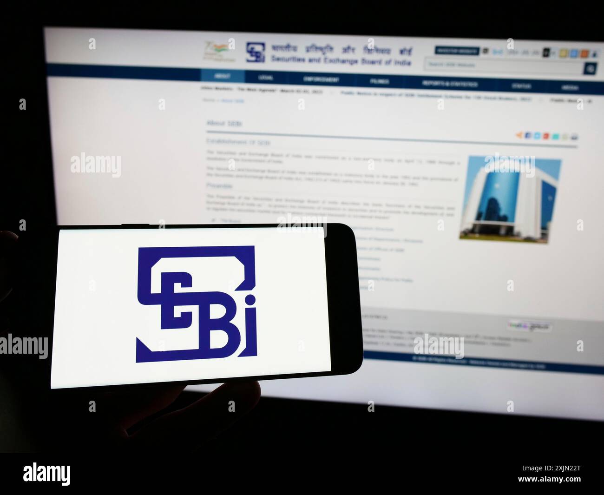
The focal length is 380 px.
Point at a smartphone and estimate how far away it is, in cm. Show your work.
Pixel: (203, 303)
Edges: (55, 308), (357, 299)
Apparent span = √((357 - 55)² + (308 - 299)²) = 302 px
Physical span ≈ 15.0 cm
Distance = focal length · physical span / apparent span = 380 · 15.0 / 302 = 18.9 cm
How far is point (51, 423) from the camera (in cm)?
19.5
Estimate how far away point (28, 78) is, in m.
0.251
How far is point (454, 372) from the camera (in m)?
0.270
